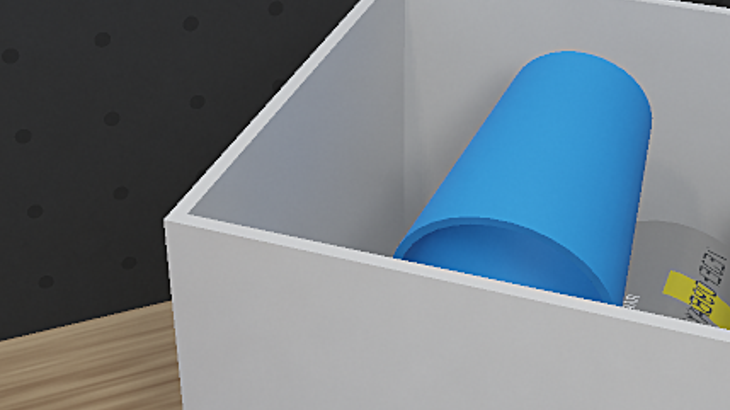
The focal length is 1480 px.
Q1. How far away does the surface at x=604, y=269 sit from the point where this was shot? No need to be exact.
A1. 44 centimetres

Q2. Which lies at the greater depth: the surface at x=654, y=290 or the surface at x=240, y=301?
A2. The surface at x=654, y=290

Q3. What is the depth value of the cup at pixel x=545, y=184? No need to be exact.
A3. 45 centimetres

Q4. Could you check if the surface at x=344, y=140 is closer to the camera than 25 centimetres? Yes or no?
A4. No

Q5. Find the distance between the surface at x=264, y=381 and the camera. No need to be exact.
A5. 46 centimetres

Q6. Which object, the surface at x=679, y=56 or the surface at x=7, y=206, has more distance to the camera?
A6. The surface at x=7, y=206

